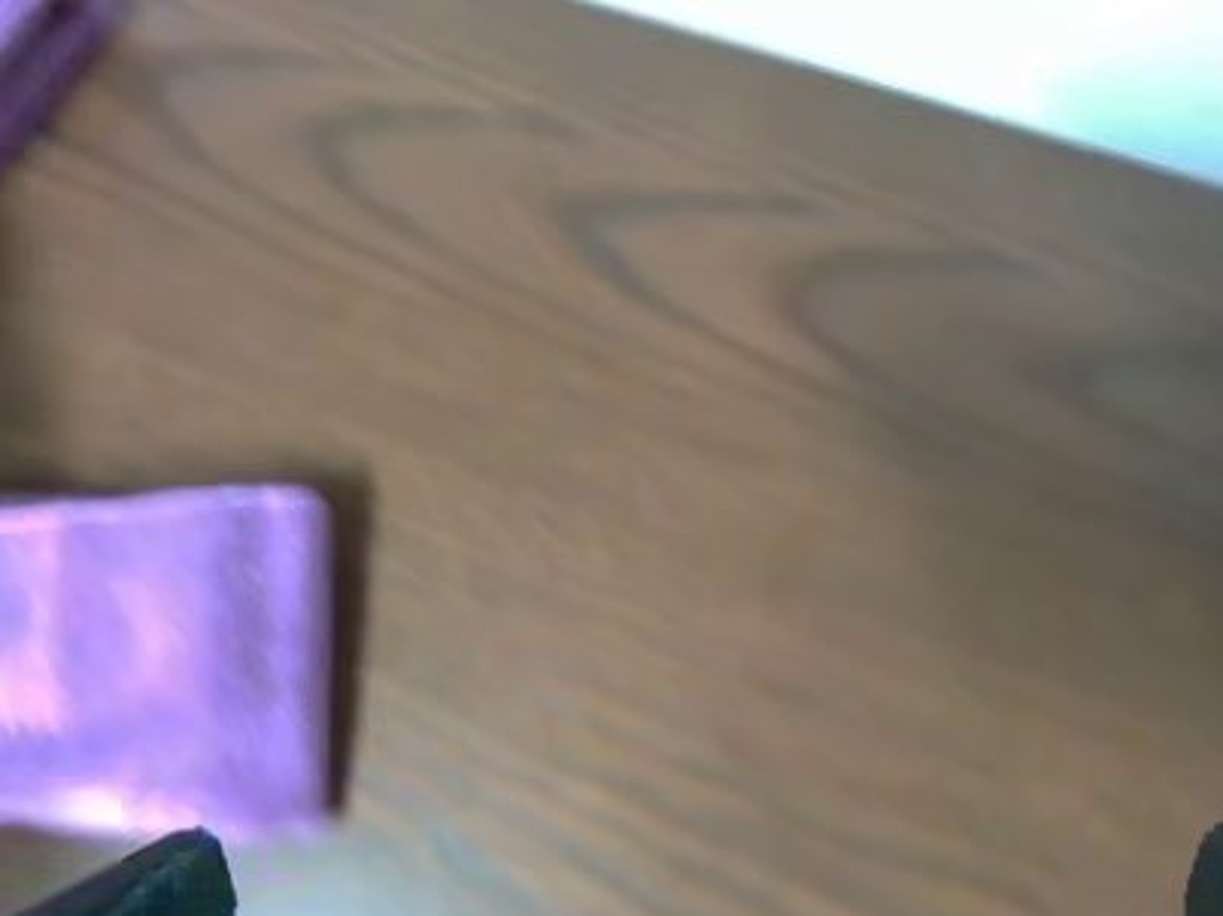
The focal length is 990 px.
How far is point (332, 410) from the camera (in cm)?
37.2
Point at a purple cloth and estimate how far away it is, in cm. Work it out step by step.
Pixel: (71, 683)
Edges: (21, 501), (64, 829)
Apparent size = √((64 - 21)² + (829 - 501)²) = 331 px
Real size ≈ 10.3 cm
Depth = focal length × real size / apparent size = 990 × 10.3 / 331 = 30.8 cm
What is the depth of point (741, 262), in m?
0.392
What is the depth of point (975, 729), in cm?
34.5
